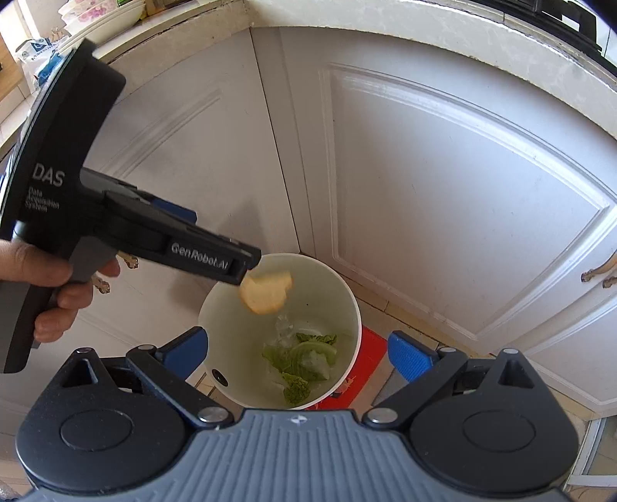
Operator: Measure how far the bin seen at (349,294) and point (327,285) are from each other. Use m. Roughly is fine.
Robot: 0.07m.
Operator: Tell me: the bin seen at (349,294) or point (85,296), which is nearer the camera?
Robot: Point (85,296).
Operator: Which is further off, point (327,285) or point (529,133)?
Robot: Point (327,285).
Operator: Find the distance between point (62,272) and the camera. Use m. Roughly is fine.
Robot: 0.11m.
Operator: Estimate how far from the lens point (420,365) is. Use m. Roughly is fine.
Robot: 0.10m.
